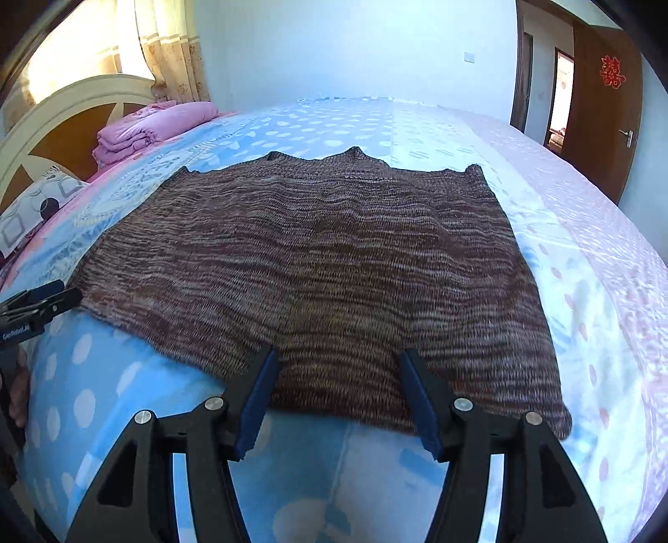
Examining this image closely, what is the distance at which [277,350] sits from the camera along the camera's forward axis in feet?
0.396

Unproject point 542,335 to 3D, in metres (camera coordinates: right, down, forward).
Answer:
(0.108, 0.025, 0.101)

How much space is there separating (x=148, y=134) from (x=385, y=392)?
1153 mm

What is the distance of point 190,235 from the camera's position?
7.42 inches

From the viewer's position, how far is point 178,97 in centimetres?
101.8

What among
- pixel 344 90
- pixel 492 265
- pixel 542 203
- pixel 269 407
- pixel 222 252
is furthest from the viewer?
pixel 344 90

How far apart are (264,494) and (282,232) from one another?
16.4 cm

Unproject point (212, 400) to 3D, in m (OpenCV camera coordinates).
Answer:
(-0.041, 0.037, 0.072)

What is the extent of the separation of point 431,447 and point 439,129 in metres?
0.624

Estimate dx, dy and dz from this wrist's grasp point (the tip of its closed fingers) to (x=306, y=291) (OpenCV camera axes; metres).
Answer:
(-0.018, -0.034, 0.017)

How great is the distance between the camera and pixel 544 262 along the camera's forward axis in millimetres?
164

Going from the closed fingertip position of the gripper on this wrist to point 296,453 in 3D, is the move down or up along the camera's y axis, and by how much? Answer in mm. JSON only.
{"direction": "down", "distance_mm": 34}

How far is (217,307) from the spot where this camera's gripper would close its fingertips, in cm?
7.5

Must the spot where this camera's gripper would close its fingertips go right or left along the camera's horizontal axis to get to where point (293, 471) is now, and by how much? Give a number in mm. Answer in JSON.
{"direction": "left", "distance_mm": 19}

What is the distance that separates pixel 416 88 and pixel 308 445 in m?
2.243

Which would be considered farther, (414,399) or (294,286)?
(294,286)

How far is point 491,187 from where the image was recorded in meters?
0.261

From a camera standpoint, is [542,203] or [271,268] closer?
[271,268]

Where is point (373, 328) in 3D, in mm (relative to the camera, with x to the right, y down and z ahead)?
(18, 21, 127)

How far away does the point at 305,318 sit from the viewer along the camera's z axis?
133 mm

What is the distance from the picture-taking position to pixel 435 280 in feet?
0.476

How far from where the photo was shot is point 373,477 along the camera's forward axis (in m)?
0.084

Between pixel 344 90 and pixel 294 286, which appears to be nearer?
pixel 294 286

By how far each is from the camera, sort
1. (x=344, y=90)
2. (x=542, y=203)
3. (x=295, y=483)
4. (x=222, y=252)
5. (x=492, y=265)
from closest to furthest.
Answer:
(x=295, y=483)
(x=492, y=265)
(x=222, y=252)
(x=542, y=203)
(x=344, y=90)

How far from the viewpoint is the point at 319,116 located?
1.917 ft

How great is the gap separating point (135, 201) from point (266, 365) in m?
0.404

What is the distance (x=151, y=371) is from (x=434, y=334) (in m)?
0.160
